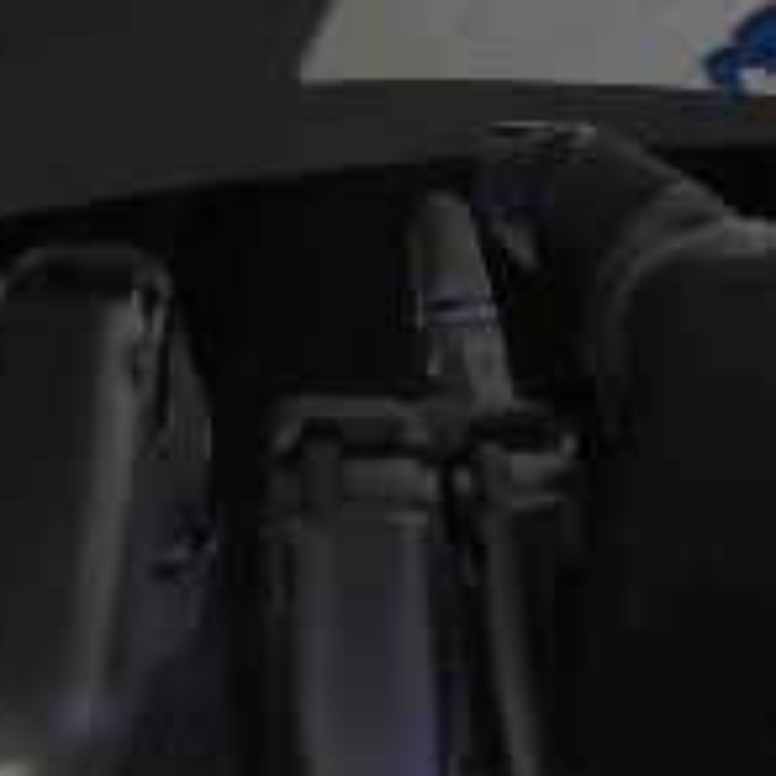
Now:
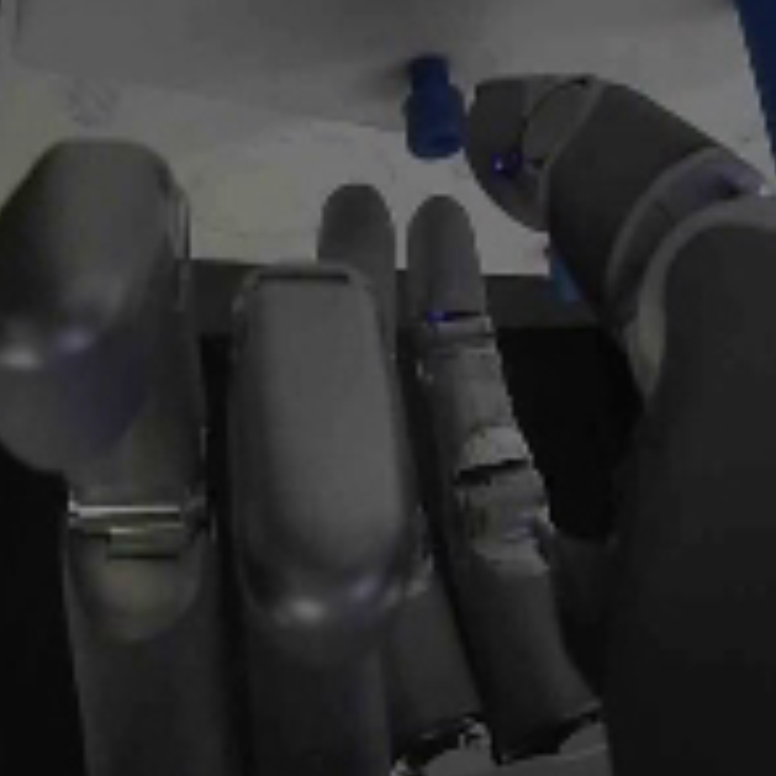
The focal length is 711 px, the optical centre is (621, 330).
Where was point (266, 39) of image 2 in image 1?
out of view
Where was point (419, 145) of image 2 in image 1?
out of view
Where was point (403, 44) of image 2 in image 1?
out of view
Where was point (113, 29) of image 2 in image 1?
out of view
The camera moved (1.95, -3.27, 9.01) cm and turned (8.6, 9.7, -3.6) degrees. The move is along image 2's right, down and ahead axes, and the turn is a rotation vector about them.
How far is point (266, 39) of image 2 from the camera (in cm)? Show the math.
In image 1: out of view, so can't triangulate
Estimated depth ≈ 11.2 cm
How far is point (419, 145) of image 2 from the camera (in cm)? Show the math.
In image 1: out of view, so can't triangulate
Estimated depth ≈ 13.6 cm
